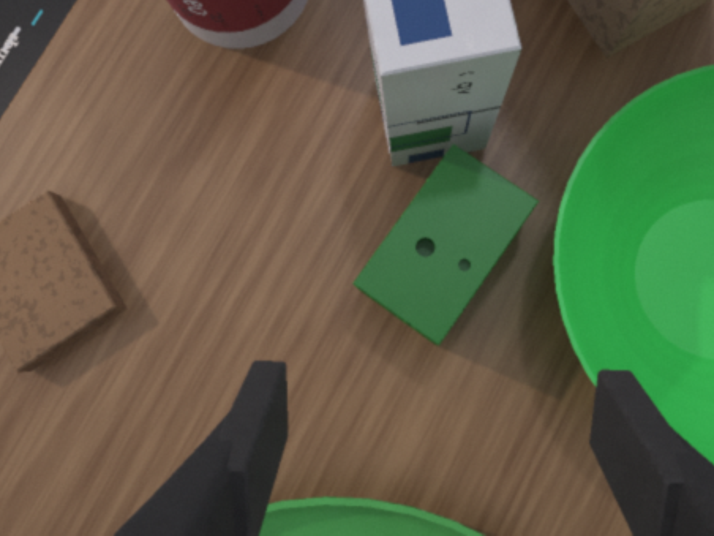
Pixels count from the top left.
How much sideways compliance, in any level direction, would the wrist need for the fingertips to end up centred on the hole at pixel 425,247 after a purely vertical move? approximately 4.7 centimetres
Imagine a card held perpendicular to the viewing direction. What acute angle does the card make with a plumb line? approximately 82 deg
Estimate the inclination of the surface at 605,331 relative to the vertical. approximately 45 deg
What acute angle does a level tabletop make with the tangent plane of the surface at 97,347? approximately 0 deg
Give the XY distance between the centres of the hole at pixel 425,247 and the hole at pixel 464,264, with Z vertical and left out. approximately 1.6 centimetres
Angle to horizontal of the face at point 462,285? approximately 0 deg
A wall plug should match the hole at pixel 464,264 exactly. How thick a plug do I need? approximately 0.5 centimetres
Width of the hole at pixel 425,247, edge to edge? approximately 0.7 centimetres
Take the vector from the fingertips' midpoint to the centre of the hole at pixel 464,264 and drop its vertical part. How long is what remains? approximately 4.3 centimetres
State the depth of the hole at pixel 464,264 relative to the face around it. approximately 0.3 centimetres
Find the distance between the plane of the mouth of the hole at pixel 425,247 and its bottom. approximately 0.6 centimetres
